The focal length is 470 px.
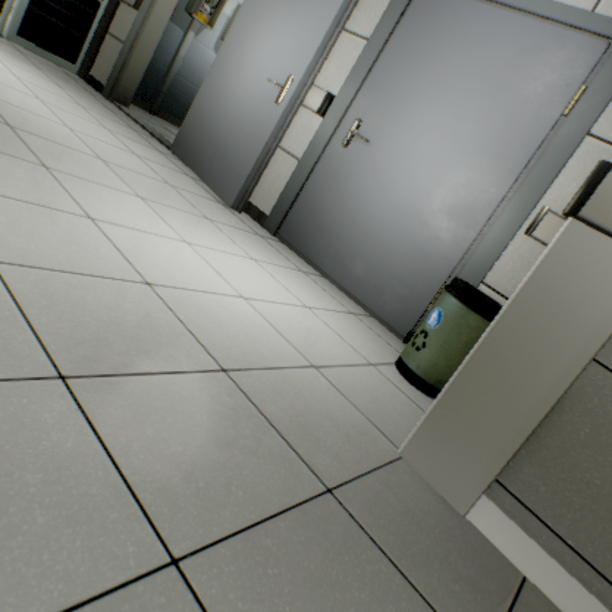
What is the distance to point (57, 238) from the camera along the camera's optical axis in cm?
171

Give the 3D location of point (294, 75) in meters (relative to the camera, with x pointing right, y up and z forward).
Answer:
(-0.07, 1.66, 3.37)

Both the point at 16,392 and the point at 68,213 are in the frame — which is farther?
the point at 68,213

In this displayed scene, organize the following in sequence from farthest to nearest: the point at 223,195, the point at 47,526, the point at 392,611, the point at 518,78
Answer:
the point at 223,195, the point at 518,78, the point at 392,611, the point at 47,526

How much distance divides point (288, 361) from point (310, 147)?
7.48 ft

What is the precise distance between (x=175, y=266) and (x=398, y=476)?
49.3 inches

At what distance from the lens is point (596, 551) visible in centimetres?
130

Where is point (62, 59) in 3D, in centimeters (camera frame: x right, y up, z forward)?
(-274, 281, 553)

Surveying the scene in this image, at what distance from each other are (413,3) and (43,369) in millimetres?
3342

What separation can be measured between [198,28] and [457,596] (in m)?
6.81

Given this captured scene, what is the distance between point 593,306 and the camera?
1322 mm

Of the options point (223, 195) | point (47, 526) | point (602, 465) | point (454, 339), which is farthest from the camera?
point (223, 195)

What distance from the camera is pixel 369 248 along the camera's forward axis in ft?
10.6

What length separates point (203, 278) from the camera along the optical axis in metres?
2.12

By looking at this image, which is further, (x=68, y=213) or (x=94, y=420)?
(x=68, y=213)

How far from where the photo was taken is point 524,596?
129cm

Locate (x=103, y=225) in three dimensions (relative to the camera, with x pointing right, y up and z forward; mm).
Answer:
(-840, 341, 2041)

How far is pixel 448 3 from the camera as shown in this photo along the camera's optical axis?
303cm

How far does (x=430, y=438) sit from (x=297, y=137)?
2828 mm

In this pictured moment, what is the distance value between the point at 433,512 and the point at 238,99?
3.45 meters

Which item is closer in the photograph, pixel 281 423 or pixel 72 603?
pixel 72 603

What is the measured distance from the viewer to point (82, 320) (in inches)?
53.1

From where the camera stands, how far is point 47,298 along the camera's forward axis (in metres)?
1.35
